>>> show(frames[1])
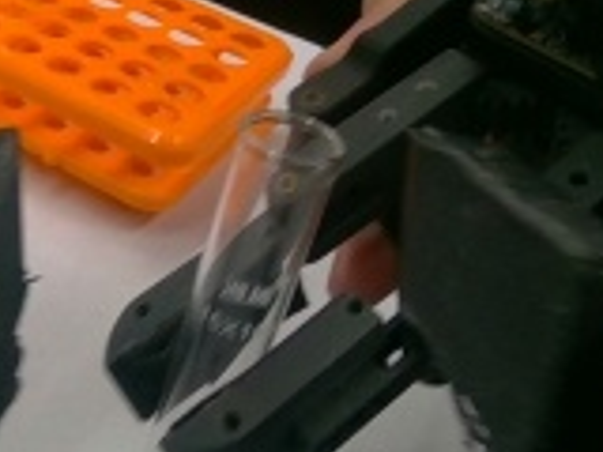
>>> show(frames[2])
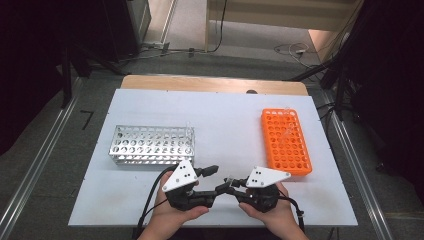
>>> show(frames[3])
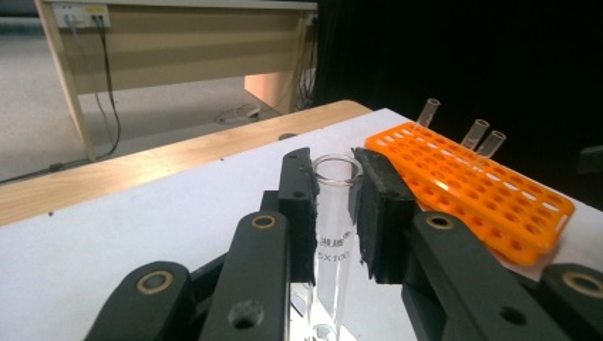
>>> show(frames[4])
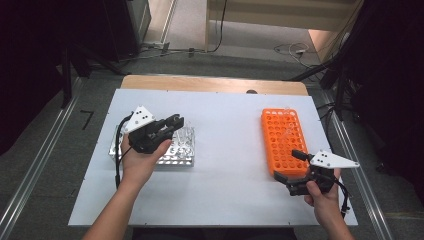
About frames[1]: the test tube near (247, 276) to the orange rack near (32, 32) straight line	0.249m.
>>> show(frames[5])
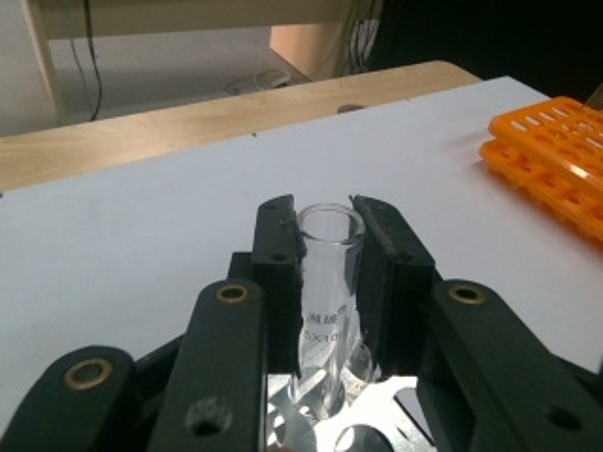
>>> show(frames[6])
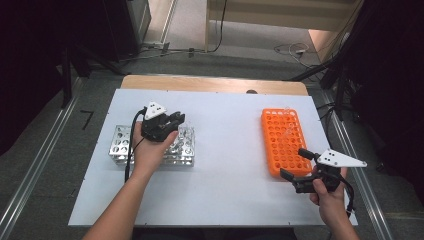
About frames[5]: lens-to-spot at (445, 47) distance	1.326m.
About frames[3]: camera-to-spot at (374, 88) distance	1.427m.
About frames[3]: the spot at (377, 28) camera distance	1.330m.
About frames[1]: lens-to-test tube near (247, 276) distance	0.126m.
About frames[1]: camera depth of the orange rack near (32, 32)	0.332m.
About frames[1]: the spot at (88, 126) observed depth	0.310m.
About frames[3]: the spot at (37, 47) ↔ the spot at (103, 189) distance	3.220m.
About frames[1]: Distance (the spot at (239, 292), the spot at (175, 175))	0.208m.
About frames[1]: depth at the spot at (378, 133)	0.158m.
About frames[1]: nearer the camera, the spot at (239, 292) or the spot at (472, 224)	The spot at (472, 224).
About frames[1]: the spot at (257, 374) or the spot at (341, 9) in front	The spot at (257, 374).
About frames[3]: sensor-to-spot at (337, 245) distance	0.097m.
